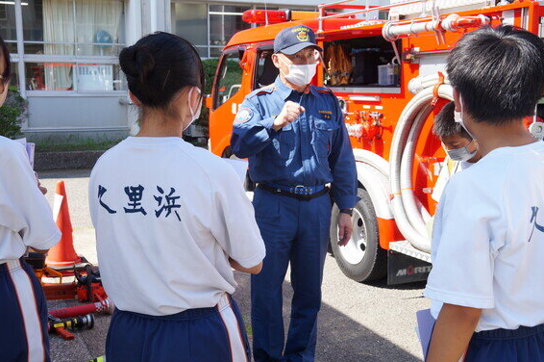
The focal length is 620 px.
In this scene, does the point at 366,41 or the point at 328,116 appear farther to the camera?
the point at 366,41

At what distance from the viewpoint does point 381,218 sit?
5193 mm

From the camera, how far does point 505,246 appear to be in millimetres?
1534

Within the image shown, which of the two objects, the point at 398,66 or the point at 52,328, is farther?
the point at 398,66

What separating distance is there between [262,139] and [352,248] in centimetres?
268

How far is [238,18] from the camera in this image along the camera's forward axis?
676 inches

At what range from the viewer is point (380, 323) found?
4.71 metres

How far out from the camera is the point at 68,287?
4.82 m

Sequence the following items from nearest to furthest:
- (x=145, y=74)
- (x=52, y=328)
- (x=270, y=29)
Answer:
(x=145, y=74) < (x=52, y=328) < (x=270, y=29)

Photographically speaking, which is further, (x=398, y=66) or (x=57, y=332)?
(x=398, y=66)

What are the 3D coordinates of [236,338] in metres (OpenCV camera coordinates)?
(-0.11, 0.50, 1.97)

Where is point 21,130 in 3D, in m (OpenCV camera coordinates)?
(-5.87, -1.18, 14.51)

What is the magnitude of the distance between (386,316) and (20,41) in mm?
13128

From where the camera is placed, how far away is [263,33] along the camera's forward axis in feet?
22.6

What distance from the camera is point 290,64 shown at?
3.62 meters

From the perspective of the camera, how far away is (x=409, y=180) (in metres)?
4.89

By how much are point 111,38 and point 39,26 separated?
5.75 ft

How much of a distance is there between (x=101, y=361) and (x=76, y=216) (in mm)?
5391

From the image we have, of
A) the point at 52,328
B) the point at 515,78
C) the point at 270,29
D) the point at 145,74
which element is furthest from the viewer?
the point at 270,29

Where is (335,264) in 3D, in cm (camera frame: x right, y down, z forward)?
(64, 83, 622)

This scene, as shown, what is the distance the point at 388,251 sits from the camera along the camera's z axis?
17.0 ft

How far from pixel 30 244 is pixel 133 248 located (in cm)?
56

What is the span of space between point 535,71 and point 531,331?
70 cm
